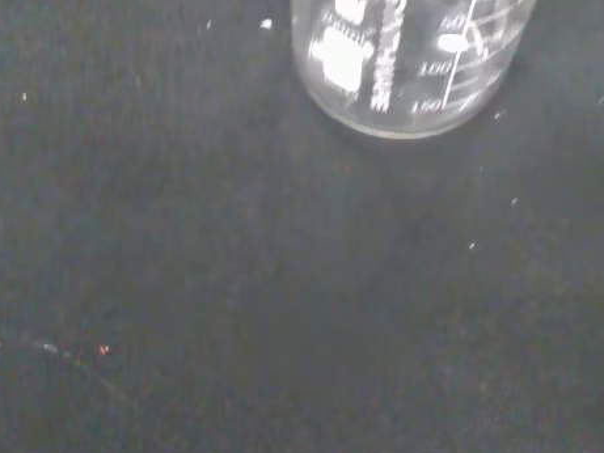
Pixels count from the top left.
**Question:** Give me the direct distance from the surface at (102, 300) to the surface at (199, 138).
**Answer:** 2.1 inches

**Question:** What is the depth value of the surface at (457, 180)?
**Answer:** 8.7 inches

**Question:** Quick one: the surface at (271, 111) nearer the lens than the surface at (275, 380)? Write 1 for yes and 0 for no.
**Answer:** 0

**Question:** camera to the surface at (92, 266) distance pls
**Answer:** 8.2 inches

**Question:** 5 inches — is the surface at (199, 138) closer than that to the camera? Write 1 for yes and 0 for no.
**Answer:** 0

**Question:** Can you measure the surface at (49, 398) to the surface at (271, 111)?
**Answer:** 3.8 inches

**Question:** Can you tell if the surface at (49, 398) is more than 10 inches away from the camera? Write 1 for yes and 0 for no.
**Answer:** 0

